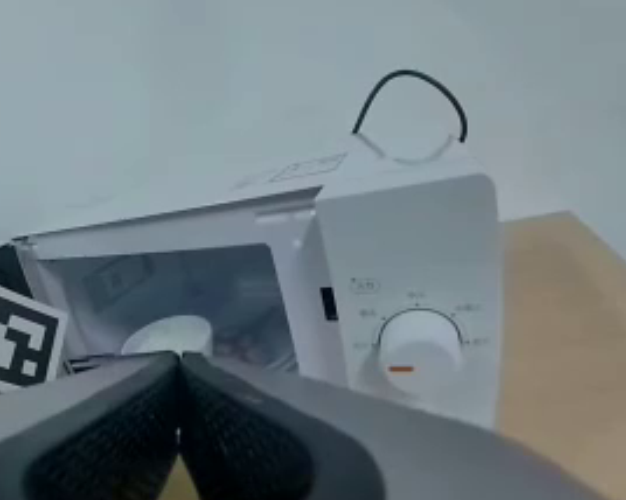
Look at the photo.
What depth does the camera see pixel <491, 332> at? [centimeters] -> 17.1 cm
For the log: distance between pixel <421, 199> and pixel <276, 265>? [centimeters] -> 9.7 cm
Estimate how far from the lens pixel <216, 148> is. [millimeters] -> 765 mm
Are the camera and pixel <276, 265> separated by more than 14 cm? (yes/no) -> Yes
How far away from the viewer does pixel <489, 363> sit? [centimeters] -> 17.7 cm
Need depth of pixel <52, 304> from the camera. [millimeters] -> 315 mm
